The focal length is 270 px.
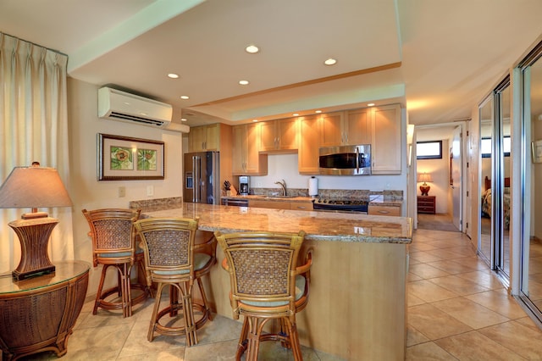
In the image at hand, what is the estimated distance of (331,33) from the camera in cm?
181

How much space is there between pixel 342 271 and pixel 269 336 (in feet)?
2.09

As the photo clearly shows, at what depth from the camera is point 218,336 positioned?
2.04 metres

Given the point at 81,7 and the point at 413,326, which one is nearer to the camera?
the point at 81,7

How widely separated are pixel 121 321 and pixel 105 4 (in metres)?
2.42

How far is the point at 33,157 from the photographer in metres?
2.22

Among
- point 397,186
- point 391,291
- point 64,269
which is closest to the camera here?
point 391,291

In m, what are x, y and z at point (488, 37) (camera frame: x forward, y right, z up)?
(2.21, 1.81, 1.19)

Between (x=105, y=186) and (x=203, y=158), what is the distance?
232cm

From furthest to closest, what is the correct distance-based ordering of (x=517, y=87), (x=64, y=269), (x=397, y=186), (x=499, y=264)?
(x=397, y=186) → (x=499, y=264) → (x=517, y=87) → (x=64, y=269)

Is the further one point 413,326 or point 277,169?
point 277,169

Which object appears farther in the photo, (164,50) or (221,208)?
(221,208)

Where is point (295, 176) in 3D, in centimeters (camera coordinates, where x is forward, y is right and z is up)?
(511, 46, 7)

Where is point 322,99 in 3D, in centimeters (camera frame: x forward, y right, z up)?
(400, 77, 122)

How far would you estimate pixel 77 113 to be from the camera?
262 cm

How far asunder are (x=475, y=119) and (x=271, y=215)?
379 centimetres

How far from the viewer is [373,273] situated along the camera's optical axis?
5.56ft

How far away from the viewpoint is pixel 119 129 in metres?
2.96

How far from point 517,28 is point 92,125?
3.88 m

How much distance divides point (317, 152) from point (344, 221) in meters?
2.51

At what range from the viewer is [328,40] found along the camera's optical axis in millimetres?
1897

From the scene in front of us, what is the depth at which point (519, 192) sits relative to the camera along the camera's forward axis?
2.59m

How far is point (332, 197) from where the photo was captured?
4.64 m
